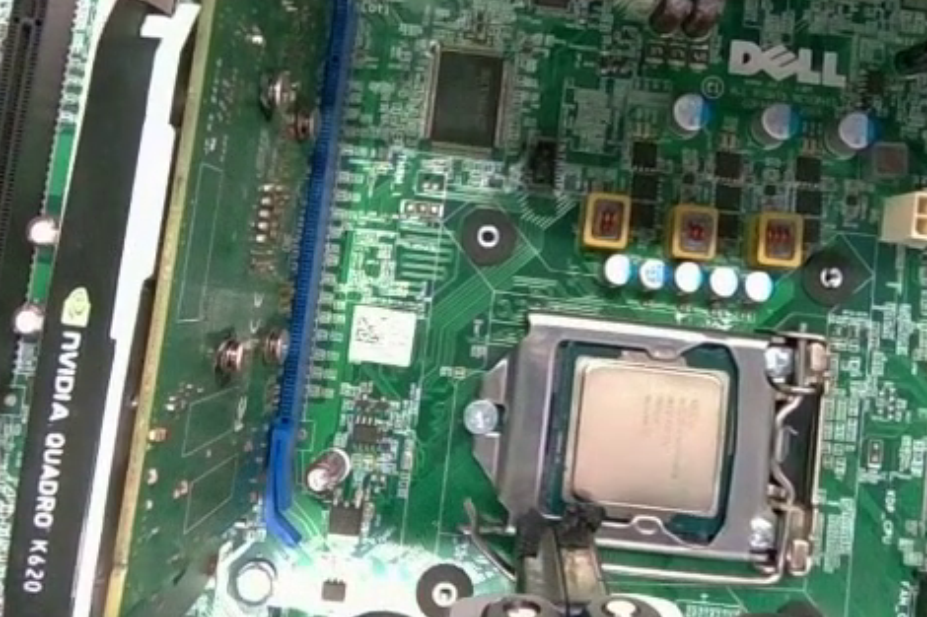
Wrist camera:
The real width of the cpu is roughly 31 mm.
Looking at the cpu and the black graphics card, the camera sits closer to the black graphics card.
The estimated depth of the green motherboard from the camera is 168 mm.
